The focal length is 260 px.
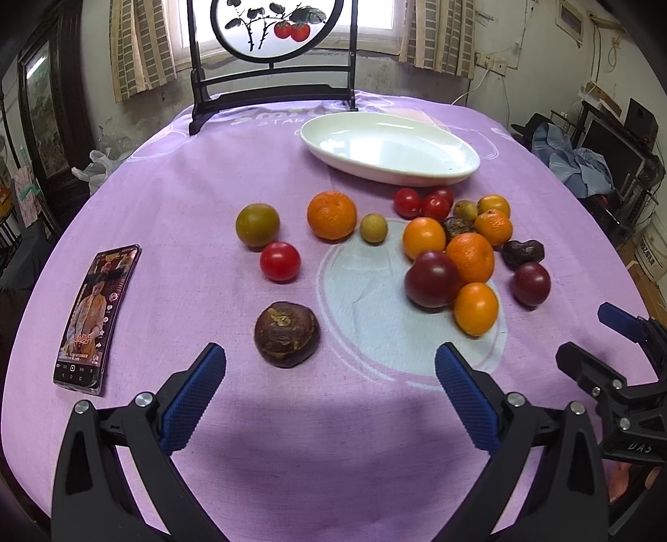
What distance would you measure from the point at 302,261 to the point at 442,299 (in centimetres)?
11.4

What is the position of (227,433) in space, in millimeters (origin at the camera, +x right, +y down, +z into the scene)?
(-61, 96, 124)

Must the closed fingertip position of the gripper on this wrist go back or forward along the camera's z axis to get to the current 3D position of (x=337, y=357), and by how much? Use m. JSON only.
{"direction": "forward", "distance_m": 0.028}

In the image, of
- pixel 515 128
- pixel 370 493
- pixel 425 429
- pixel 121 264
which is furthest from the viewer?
pixel 515 128

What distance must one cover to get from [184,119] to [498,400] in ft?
2.35

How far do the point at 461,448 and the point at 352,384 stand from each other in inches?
3.32

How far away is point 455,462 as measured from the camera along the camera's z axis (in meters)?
0.11

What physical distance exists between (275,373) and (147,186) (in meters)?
0.32

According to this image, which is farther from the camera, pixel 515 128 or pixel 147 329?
pixel 515 128

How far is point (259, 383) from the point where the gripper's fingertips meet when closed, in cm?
5.7

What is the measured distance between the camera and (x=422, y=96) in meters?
0.94

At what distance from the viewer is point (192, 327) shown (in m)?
0.17

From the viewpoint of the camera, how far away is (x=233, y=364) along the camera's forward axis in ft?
0.50

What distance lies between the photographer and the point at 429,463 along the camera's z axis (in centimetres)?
11.2

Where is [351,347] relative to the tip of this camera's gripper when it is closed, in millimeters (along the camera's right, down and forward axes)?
(15, 13, 32)

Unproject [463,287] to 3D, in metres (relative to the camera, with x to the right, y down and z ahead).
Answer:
(0.098, 0.009, 0.169)

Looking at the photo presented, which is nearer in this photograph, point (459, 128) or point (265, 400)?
point (265, 400)

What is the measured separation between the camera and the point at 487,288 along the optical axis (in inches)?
6.25

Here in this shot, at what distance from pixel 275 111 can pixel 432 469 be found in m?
0.61

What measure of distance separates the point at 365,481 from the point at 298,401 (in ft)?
0.21

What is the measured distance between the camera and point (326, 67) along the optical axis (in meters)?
0.41

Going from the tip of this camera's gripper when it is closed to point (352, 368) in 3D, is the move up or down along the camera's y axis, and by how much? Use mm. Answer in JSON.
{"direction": "down", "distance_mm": 24}

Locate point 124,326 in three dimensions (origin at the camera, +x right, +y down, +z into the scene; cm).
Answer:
(-17.3, 4.4, 16.2)

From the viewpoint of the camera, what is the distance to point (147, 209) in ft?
0.83

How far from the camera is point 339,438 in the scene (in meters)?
0.13

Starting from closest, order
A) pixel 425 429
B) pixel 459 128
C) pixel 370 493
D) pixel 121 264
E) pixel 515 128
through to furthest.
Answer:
pixel 370 493 < pixel 425 429 < pixel 121 264 < pixel 459 128 < pixel 515 128

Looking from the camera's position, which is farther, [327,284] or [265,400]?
[327,284]
